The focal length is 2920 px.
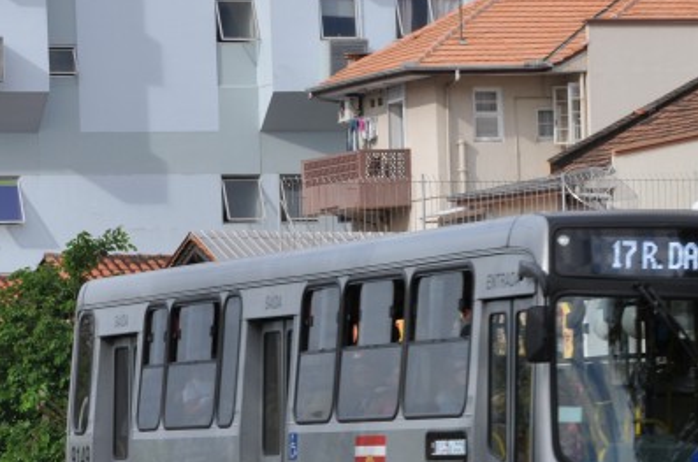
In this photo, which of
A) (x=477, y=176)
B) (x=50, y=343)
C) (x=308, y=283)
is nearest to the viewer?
(x=308, y=283)

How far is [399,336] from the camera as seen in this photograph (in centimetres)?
2082

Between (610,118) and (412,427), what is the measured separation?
50677mm

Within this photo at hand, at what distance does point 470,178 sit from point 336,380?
50.8 meters

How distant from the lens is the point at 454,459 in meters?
19.6

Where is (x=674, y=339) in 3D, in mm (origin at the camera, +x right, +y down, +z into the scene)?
(2117, 709, 18920)

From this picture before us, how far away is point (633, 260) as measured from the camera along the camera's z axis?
19089 mm

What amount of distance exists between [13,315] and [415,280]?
1460 inches

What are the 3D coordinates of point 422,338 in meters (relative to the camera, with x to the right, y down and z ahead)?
(0.52, 0.75, 20.41)

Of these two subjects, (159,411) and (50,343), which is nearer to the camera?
(159,411)

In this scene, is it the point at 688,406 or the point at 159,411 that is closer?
the point at 688,406

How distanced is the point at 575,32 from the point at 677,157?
1071 centimetres

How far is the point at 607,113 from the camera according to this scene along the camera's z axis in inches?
2776

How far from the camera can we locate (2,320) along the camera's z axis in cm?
5710

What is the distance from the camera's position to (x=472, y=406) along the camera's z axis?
1947 centimetres

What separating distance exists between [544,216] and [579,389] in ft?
3.94

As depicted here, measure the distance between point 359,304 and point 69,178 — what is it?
58735mm

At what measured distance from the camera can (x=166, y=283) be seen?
2547cm

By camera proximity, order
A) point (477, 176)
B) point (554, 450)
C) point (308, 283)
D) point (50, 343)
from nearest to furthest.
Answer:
point (554, 450), point (308, 283), point (50, 343), point (477, 176)

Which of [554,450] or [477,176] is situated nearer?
[554,450]

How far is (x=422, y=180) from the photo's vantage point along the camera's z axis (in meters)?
71.9

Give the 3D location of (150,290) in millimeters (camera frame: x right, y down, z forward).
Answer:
(-1745, 527, 25772)

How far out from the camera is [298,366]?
73.9 feet
